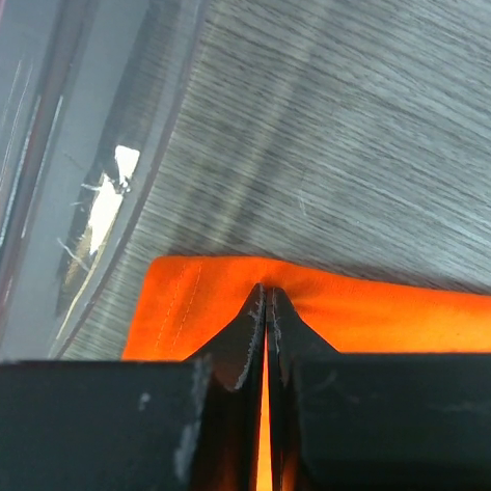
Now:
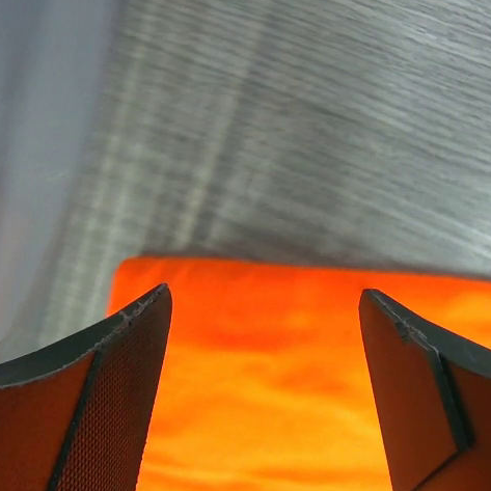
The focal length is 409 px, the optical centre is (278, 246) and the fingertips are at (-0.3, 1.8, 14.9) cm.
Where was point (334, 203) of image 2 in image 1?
[393, 212]
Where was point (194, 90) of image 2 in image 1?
[243, 71]
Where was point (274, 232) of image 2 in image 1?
[322, 239]
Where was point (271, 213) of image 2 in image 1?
[321, 218]
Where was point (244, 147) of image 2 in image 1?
[296, 142]
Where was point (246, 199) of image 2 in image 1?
[294, 201]
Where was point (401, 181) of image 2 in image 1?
[471, 192]
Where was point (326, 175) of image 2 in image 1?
[387, 180]
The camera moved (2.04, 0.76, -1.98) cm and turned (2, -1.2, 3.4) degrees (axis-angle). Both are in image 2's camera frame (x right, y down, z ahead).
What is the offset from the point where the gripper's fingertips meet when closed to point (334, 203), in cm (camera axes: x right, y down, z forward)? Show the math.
Match in image 1: (393, 212)
Lens distortion: small
Corrected for the turn = (393, 212) rotated by (-2, 1.2, -3.4) degrees = (400, 219)
Disparity in x = 400 - 334 = 66 px
Pixels from centre = 400 - 278 = 122 px
Depth = (focal length × move right - pixels from centre × move ahead) / disparity = (409 × 2.04 - 122 × (-1.98)) / 66 = (834.36 - (-241.56)) / 66 = 1075.92 / 66 = 16.3 cm
Right of the camera = (x - centre x) × depth / focal length = (334 - 278) × 16.3 / 409 = 2.2 cm
Down from the camera = (y - centre y) × depth / focal length = (203 - 246) × 16.3 / 409 = -1.7 cm
Offset = (right, down, depth) - fingertips = (2.2, -1.7, 16.3) - (-0.3, 1.8, 14.9) = (2.5, -3.5, 1.4) cm
Would the fingertips close on that exact spot? no
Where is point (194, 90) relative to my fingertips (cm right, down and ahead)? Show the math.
Match in image 1: (243, 71)
Lens distortion: small
Corrected for the turn = (243, 71) rotated by (-2, 1.2, -3.4) degrees = (242, 90)
Disparity in x = 242 - 194 = 48 px
Pixels from centre = 242 - 278 = -36 px
Depth = (focal length × move right - pixels from centre × move ahead) / disparity = (409 × 2.04 - (-36) × (-1.98)) / 48 = (834.36 - 71.28) / 48 = 763.08 / 48 = 15.9 cm
Right of the camera = (x - centre x) × depth / focal length = (194 - 278) × 15.9 / 409 = -3.3 cm
Down from the camera = (y - centre y) × depth / focal length = (90 - 246) × 15.9 / 409 = -6.1 cm
Offset = (right, down, depth) - fingertips = (-3.3, -6.1, 15.9) - (-0.3, 1.8, 14.9) = (-3.0, -7.9, 1.0) cm
Would the fingertips close on that exact spot? no
